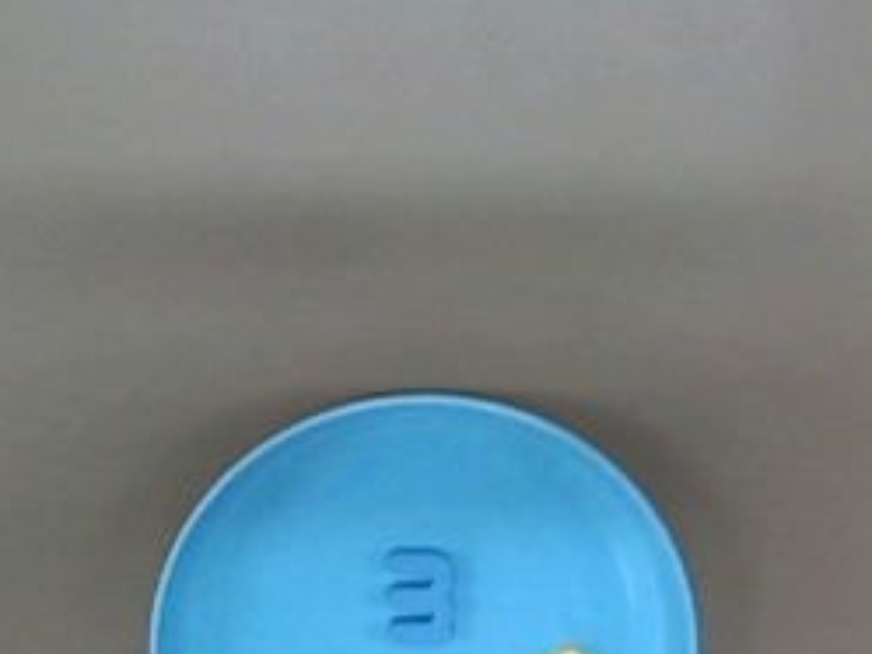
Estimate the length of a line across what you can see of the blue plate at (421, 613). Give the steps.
Real size ≈ 19.7 cm
Opposite edges: (152, 648), (695, 648)
Apparent size = 695 - 152 = 543 px
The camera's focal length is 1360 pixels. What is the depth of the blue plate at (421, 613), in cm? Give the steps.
Distance from the camera = focal length × real size / apparent size = 1360 × 19.7 / 543 = 49.3 cm
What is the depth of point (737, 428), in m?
0.505
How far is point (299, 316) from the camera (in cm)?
49.2
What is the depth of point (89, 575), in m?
0.505
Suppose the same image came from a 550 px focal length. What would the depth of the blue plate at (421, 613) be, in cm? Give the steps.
Distance from the camera = focal length × real size / apparent size = 550 × 19.7 / 543 = 20.0 cm
